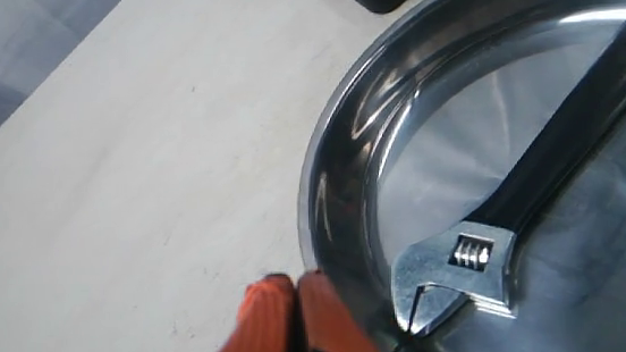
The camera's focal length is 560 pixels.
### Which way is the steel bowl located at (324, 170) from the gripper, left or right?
right

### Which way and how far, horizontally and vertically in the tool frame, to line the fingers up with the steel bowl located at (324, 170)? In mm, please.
right by 17 millimetres; down by 28 millimetres

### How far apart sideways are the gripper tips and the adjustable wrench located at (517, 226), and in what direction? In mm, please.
right by 98 millimetres

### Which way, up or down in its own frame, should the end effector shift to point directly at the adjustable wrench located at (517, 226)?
down

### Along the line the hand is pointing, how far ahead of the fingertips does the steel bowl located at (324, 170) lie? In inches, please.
around 6.4 inches

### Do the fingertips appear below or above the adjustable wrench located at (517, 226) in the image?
below

